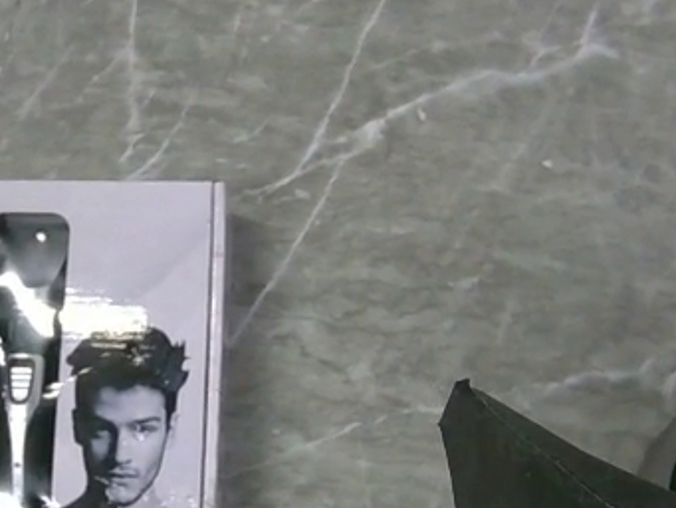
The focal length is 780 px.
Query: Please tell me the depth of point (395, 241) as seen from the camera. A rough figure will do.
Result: 45 cm
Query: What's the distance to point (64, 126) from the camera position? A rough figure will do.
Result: 46 cm
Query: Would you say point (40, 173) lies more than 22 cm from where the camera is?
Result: yes
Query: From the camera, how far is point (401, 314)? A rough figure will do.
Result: 44 cm
